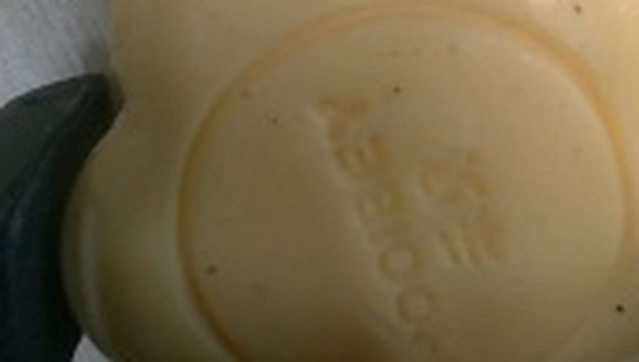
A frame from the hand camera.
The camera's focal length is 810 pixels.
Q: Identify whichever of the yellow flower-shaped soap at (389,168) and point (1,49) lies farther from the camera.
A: point (1,49)
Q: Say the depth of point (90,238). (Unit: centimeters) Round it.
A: 6
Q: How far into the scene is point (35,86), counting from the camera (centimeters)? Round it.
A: 10
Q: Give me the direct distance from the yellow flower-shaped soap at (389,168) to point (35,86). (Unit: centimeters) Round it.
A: 6
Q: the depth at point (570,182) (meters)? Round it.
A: 0.06
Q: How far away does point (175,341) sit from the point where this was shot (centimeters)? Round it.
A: 6
